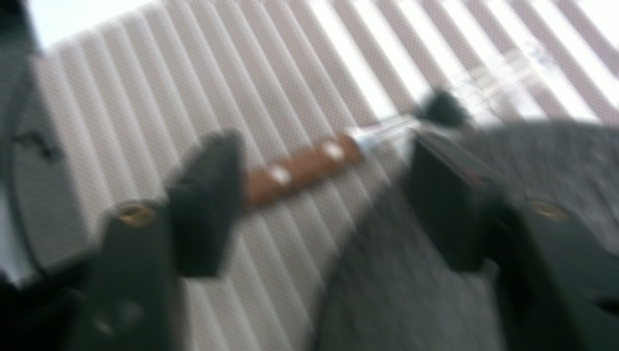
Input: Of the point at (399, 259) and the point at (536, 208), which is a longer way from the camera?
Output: The point at (399, 259)
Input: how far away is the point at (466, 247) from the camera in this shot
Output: 8.3 centimetres
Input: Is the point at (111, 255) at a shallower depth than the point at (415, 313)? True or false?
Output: True
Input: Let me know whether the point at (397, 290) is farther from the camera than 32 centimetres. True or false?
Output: False
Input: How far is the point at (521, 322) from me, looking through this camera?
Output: 6.6 centimetres
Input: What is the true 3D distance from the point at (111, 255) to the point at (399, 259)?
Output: 13.2 centimetres
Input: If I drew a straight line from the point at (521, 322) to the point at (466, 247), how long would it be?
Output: 2.1 centimetres
